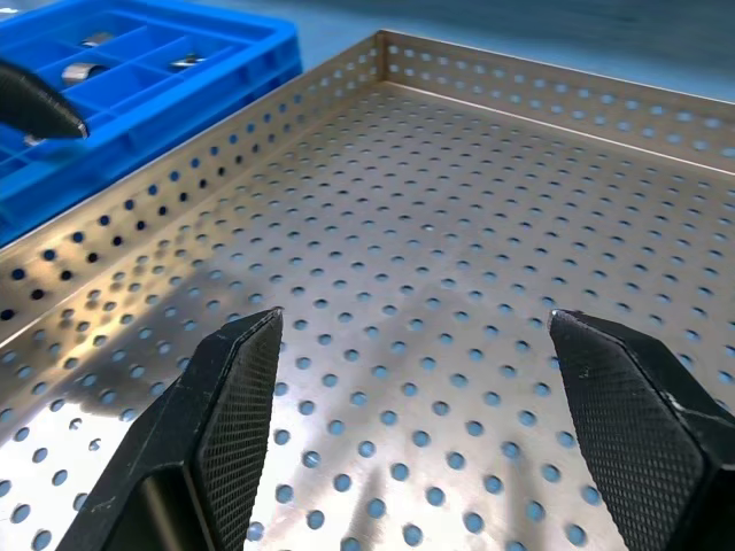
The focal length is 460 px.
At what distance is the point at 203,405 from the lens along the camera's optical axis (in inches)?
2.53

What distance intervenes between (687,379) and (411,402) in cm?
12.7

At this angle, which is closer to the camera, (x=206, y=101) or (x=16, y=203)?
(x=16, y=203)

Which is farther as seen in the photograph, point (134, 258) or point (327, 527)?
point (134, 258)

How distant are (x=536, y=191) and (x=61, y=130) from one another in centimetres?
24.6

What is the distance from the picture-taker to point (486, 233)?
0.821ft

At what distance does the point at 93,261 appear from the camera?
0.241m

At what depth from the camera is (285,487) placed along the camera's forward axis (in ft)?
0.548

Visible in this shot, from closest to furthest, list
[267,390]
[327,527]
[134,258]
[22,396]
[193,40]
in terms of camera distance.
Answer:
1. [267,390]
2. [327,527]
3. [22,396]
4. [134,258]
5. [193,40]

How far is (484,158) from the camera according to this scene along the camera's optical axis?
29.3 centimetres

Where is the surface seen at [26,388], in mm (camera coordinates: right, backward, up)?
(-152, -201, -50)

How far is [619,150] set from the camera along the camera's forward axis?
290 millimetres

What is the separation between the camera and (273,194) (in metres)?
0.282

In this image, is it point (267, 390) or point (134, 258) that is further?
point (134, 258)

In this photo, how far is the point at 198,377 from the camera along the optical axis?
0.070 metres

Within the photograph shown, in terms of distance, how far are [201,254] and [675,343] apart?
238mm

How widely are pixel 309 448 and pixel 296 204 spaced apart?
14.9 cm

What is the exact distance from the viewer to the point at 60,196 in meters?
0.223

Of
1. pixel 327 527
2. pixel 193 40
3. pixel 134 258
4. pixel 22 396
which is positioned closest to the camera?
pixel 327 527

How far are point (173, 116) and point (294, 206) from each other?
3.42 inches

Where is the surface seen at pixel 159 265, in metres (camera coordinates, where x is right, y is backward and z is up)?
(-0.113, -0.248, 0.007)

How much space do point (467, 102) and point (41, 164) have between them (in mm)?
278

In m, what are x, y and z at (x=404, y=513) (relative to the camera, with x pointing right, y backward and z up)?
(0.015, -0.159, -0.083)
